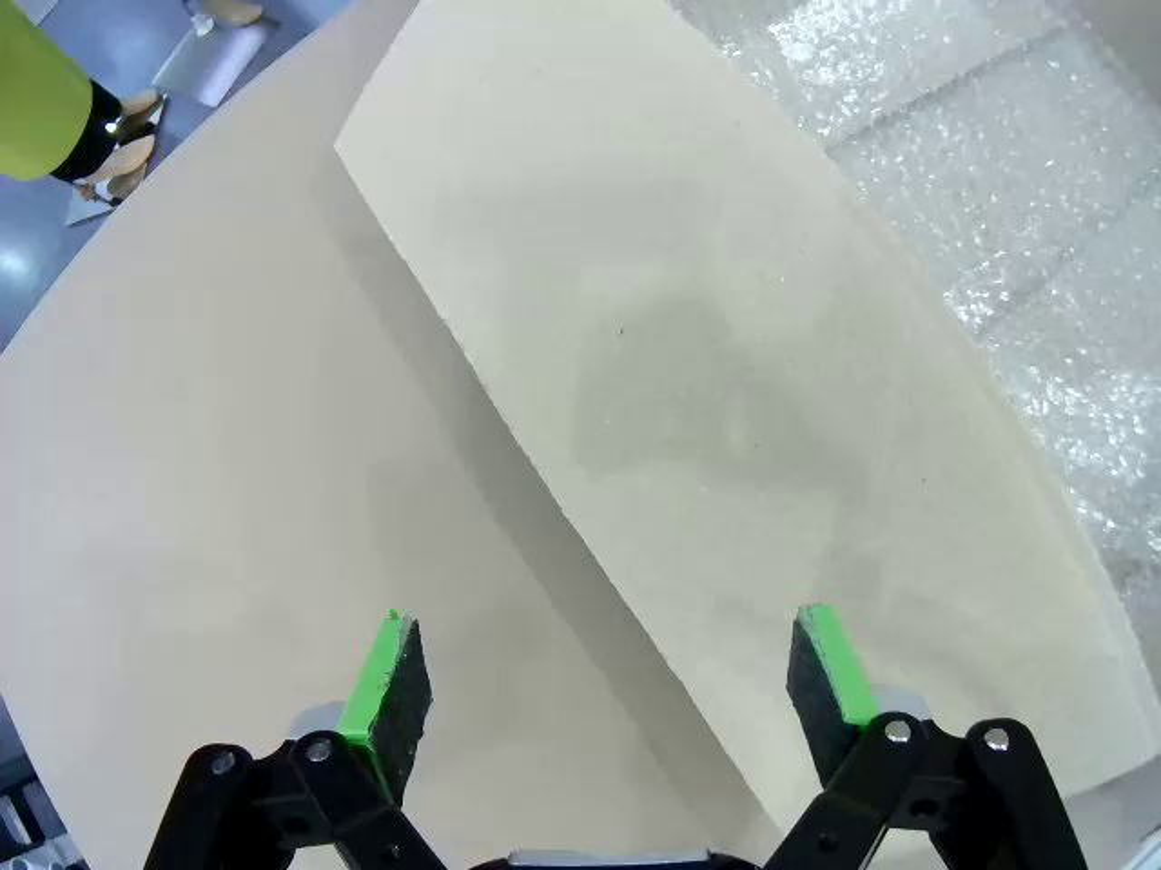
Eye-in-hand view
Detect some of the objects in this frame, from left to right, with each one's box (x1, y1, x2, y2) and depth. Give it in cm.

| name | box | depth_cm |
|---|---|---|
| white foam board | [337, 0, 1159, 825] | 16.9 |
| clear bubble wrap | [671, 0, 1161, 687] | 22.5 |

